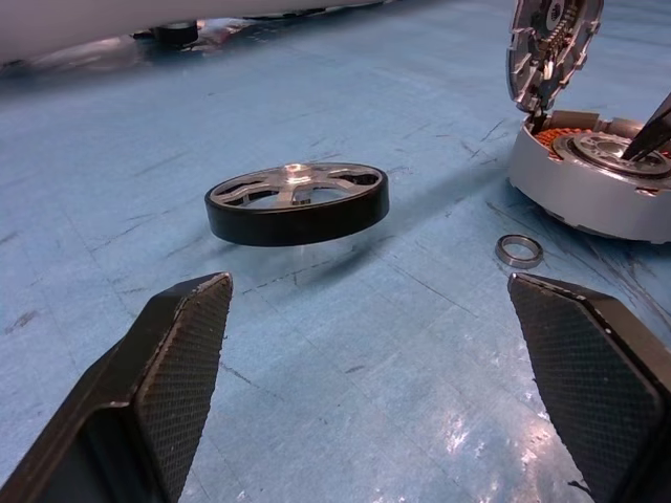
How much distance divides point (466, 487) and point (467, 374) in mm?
38

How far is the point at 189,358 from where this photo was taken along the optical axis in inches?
3.03

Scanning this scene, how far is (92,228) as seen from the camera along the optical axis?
0.709ft

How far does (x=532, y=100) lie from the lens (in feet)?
0.67

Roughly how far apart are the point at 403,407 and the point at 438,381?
0.02 metres

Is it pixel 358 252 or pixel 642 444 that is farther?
pixel 358 252

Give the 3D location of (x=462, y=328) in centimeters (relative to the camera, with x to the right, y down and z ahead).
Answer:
(4.9, 2.9, 15.9)

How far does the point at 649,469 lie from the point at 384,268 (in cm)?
13.0

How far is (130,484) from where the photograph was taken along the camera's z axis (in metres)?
0.06

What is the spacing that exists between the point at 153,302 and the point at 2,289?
153 mm

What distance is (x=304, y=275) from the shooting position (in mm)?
185

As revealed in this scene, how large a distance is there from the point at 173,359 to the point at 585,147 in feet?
0.67

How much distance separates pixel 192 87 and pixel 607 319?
15.47 inches

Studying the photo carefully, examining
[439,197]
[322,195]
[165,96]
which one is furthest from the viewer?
[165,96]

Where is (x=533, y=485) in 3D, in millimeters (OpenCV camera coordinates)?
(56, 66, 116)

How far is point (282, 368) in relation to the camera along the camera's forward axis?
5.83 inches

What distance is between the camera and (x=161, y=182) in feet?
0.82

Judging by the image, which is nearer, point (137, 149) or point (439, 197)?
point (439, 197)

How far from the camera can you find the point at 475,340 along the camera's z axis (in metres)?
0.15

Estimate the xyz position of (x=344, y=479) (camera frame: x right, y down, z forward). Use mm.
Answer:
(3, 66, 119)

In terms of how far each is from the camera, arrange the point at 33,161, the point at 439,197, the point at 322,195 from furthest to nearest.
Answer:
the point at 33,161 → the point at 439,197 → the point at 322,195

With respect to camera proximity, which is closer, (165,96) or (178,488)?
(178,488)

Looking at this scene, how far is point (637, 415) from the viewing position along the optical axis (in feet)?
0.21
